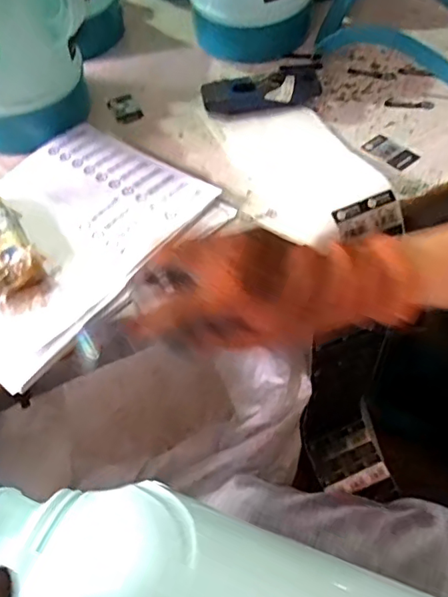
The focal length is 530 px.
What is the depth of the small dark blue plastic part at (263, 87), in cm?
60.9
